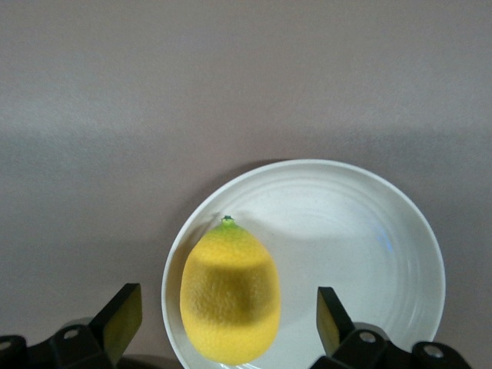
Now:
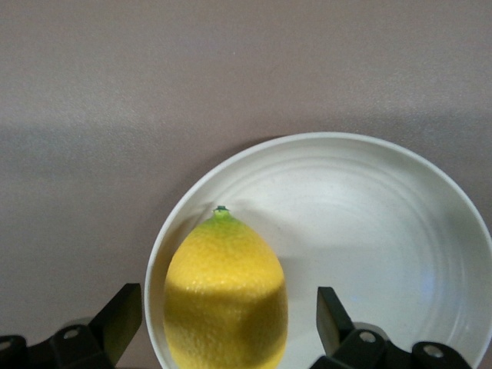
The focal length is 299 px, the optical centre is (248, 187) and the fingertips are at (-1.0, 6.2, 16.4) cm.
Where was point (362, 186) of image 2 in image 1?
[340, 201]
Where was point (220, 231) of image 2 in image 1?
[228, 236]
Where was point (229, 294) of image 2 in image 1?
[236, 286]
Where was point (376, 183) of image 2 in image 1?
[351, 199]
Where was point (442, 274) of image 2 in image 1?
[403, 274]
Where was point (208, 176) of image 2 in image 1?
[217, 192]
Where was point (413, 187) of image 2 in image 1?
[380, 203]
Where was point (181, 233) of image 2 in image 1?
[193, 237]
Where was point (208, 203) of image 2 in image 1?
[216, 213]
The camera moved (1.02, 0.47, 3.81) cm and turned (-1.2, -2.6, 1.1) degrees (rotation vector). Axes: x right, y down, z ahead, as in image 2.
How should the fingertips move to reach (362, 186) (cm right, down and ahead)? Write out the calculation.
In image 1: (340, 201)
Lens distortion: small
Without the rotation = (340, 201) rotated by (1.2, 2.6, -1.1) degrees = (355, 193)
Disparity in x = 355 - 362 = -7 px, too small to triangulate
Estimated depth ≈ 16.9 cm
Right of the camera = (x - centre x) * depth / focal length = (362 - 248) * 16.9 / 299 = 6.4 cm
Down from the camera = (y - centre y) * depth / focal length = (186 - 187) * 16.9 / 299 = -0.1 cm
Offset = (right, down, depth) - fingertips = (6.4, -0.1, 16.9) - (-1.0, 6.2, 16.4) = (7.4, -6.3, 0.5) cm
If I closed now, would that point be between the fingertips? no
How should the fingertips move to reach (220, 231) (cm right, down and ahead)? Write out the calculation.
In image 1: (228, 236)
Lens distortion: small
Without the rotation = (228, 236) rotated by (1.2, 2.6, -1.1) degrees = (243, 230)
Disparity in x = 243 - 220 = 23 px
Pixels from centre = 243 - 248 = -5 px
Depth = (focal length * move right - pixels from centre * move ahead) / disparity = (299 * 1.02 - (-5) * 3.81) / 23 = (304.98 - (-19.05)) / 23 = 324.03 / 23 = 14.1 cm
Right of the camera = (x - centre x) * depth / focal length = (220 - 248) * 14.1 / 299 = -1.3 cm
Down from the camera = (y - centre y) * depth / focal length = (231 - 187) * 14.1 / 299 = 2.1 cm
Offset = (right, down, depth) - fingertips = (-1.3, 2.1, 14.1) - (-1.0, 6.2, 16.4) = (-0.3, -4.1, -2.3) cm
If I closed now, would that point be between the fingertips? no
